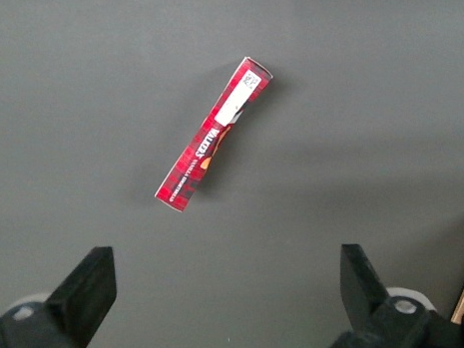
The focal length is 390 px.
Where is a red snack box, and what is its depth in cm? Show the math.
Location: (214, 135)
Opposite edges: (167, 204), (260, 64)
Apparent size = √((260 − 167)² + (204 − 64)²) = 168 px
Real size ≈ 22.0 cm
Distance from the camera = focal length × real size ÷ apparent size = 390 × 22.0 ÷ 168 = 51.1 cm
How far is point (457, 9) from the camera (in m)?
0.551
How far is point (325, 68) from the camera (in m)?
0.559
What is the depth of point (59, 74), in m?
0.556
